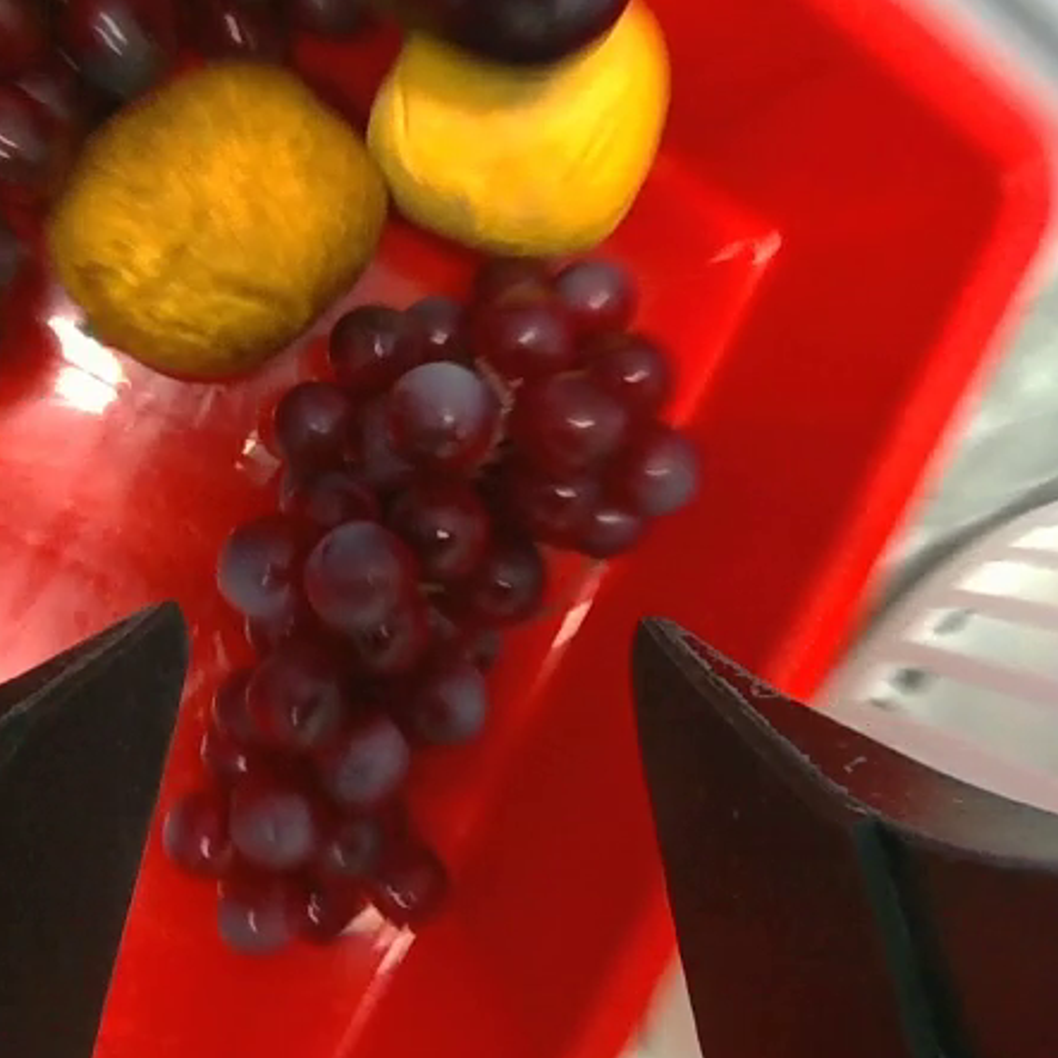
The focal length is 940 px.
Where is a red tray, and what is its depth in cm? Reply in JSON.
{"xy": [832, 235], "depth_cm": 23.2}
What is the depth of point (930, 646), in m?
0.266
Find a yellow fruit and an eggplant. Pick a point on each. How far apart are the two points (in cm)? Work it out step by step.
Yellow fruit: pixel (220, 211), depth ≈ 17.6 cm
Eggplant: pixel (524, 3), depth ≈ 14.7 cm
Difference in the image plane ≈ 6.0 cm
Depth difference = 17.6 - 14.7 = 2.9 cm
Distance = √(difference in the image plane² + depth difference²) = √(6.0² + 2.9²) = 6.7 cm
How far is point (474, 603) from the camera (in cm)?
19.2
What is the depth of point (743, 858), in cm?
9.4
